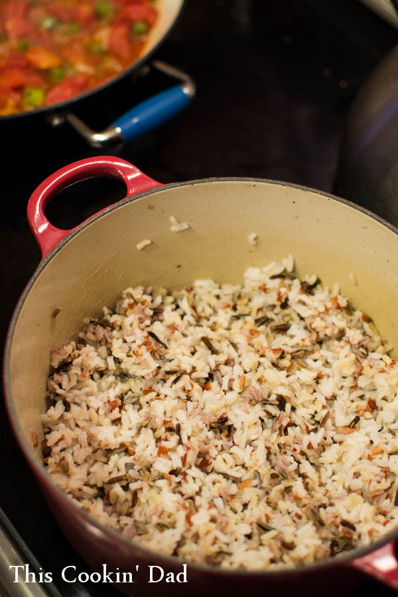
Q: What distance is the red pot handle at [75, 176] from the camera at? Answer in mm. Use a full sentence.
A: From where the picture was taken, the red pot handle at [75, 176] is about 602 mm away.
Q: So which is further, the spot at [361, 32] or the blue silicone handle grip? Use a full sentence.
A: Of the spot at [361, 32] and the blue silicone handle grip, the one farther from the camera is the spot at [361, 32].
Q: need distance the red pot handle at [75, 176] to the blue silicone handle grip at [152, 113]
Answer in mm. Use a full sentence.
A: The Euclidean distance from the red pot handle at [75, 176] to the blue silicone handle grip at [152, 113] measures 159 mm.
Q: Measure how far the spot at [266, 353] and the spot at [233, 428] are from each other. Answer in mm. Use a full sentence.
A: The actual distance between the spot at [266, 353] and the spot at [233, 428] is close to 63 mm.
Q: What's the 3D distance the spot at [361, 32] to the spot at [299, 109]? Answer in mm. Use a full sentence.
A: The actual distance between the spot at [361, 32] and the spot at [299, 109] is close to 118 mm.
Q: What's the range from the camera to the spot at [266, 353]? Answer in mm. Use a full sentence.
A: The z-distance from the camera to the spot at [266, 353] is 637 mm.
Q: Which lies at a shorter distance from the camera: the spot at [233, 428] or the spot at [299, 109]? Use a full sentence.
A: Between the spot at [233, 428] and the spot at [299, 109], the one closer to the camera is the spot at [233, 428].
